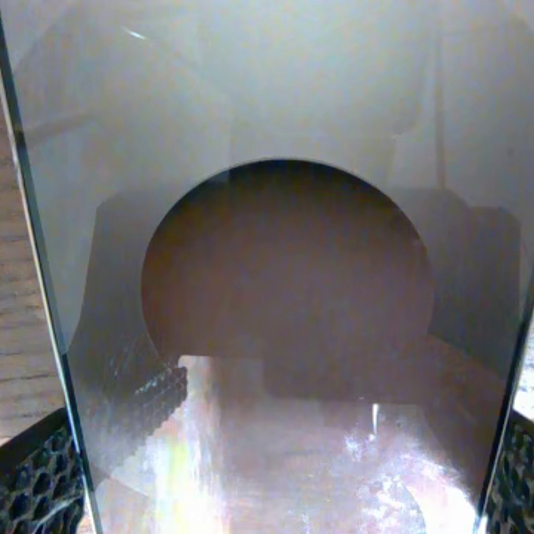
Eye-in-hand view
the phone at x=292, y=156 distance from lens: 7 cm.
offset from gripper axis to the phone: Right: 0 cm, up: 6 cm.
